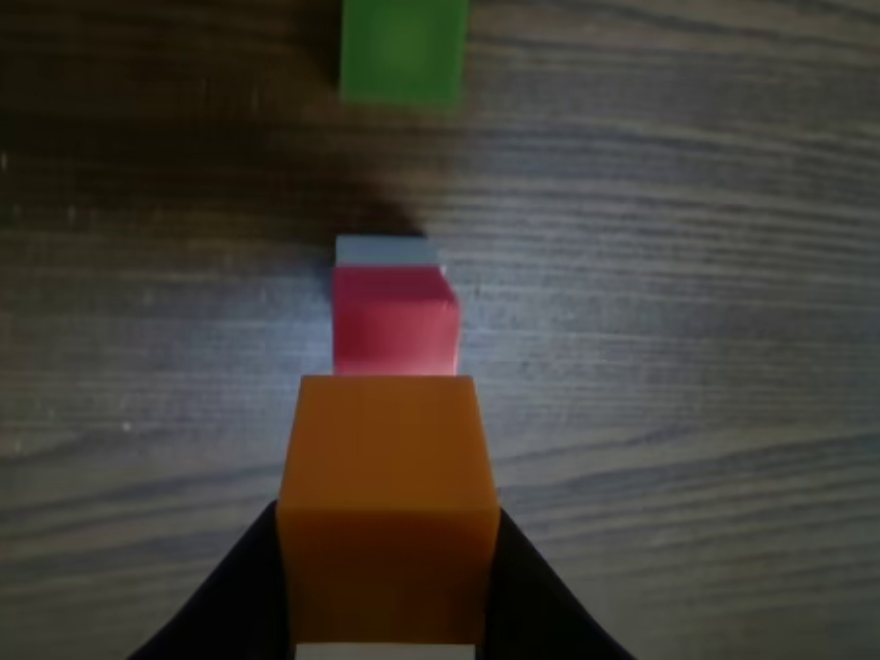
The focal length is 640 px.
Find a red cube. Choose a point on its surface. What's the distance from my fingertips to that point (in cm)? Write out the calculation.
Where the fingertips would meet: at (378, 543), depth ≈ 9.6 cm
Red cube: at (397, 309), depth ≈ 12.3 cm
Forward = object depth − fingertip depth = 12.3 − 9.6 = 2.7 cm
Right of the fingertips ≈ 0.4 cm
Down from the fingertips ≈ -3.5 cm
Straight-line distance = √(forward² + right² + down²) = √(2.7² + 0.4² + (-3.5)²) = 4.4 cm
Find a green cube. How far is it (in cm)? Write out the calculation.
Location: (405, 8)
Opposite edges: (341, 33), (465, 40)
Span in the image = √((465 − 341)² + (40 − 33)²) = 124 px
Actual span ≈ 2.6 cm
Distance = focal length × actual span / span in the image = 640 × 2.6 / 124 = 13.4 cm
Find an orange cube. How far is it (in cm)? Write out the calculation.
Location: (387, 509)
Opposite edges: (277, 510), (497, 510)
Span in the image = 497 − 277 = 220 px
Actual span ≈ 2.7 cm
Distance = focal length × actual span / span in the image = 640 × 2.7 / 220 = 7.9 cm
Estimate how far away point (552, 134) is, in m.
0.169
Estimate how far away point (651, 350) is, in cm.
19.4
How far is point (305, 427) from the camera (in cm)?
9.0
